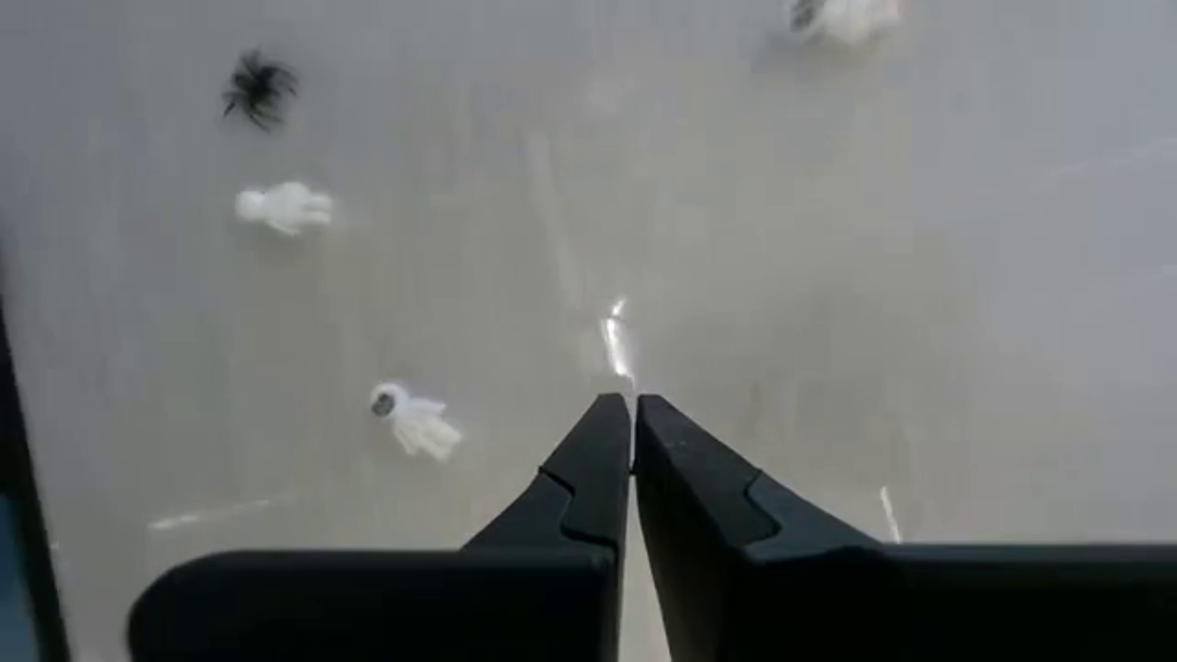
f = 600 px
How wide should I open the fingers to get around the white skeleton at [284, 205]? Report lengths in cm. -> 2.0
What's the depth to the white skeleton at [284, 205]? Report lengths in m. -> 0.219
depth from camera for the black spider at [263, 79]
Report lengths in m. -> 0.230
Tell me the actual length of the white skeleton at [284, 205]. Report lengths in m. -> 0.036
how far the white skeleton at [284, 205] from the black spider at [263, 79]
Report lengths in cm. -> 5.4
